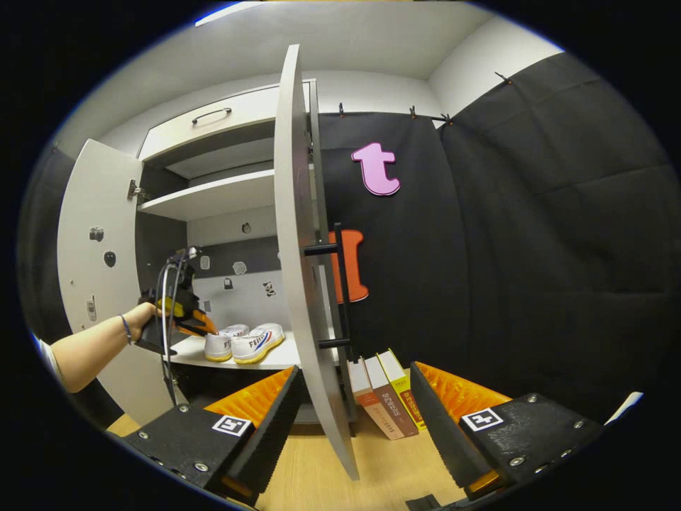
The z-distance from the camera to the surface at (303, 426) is 50.6 centimetres.
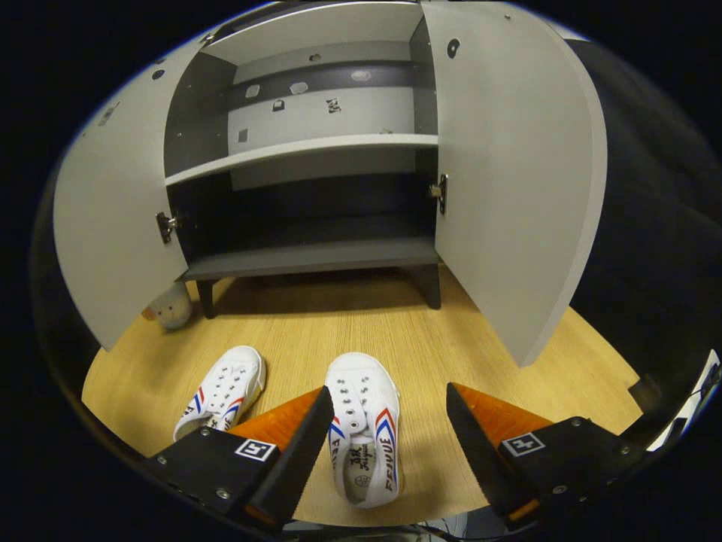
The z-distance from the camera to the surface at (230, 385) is 24.9 centimetres.
